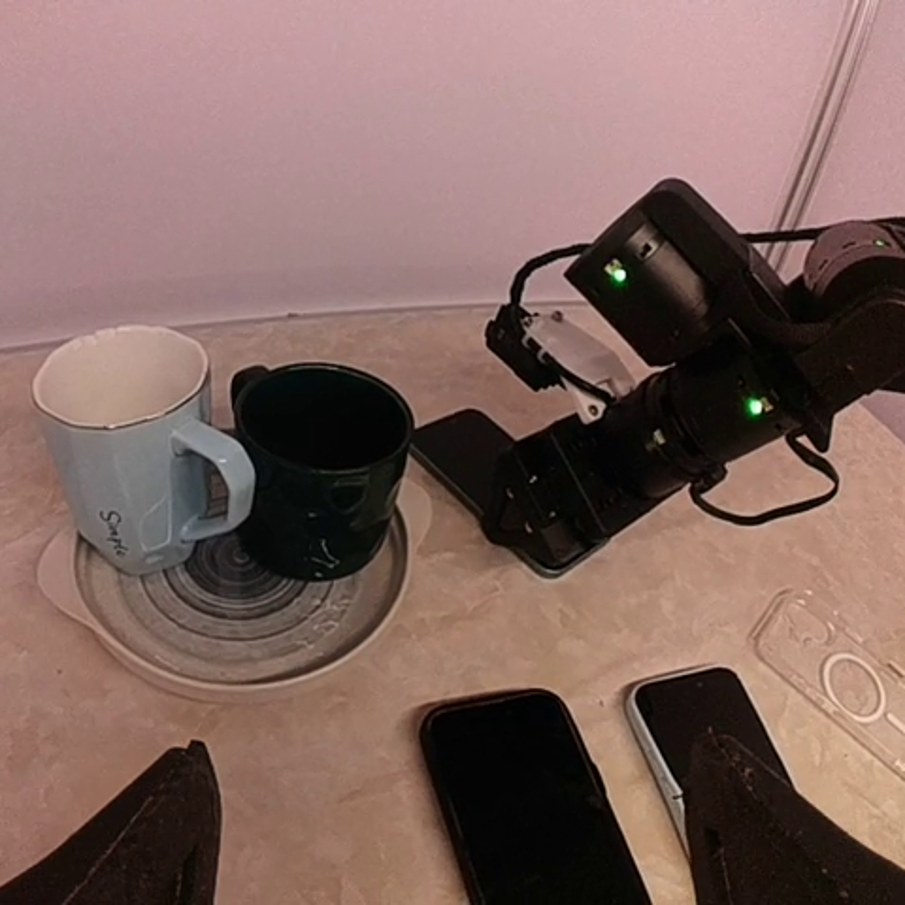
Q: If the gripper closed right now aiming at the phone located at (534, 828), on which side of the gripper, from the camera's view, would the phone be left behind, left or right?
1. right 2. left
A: 1
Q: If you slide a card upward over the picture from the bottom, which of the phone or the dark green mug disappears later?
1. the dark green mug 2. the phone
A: 1
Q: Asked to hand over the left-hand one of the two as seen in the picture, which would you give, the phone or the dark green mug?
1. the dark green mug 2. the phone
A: 1
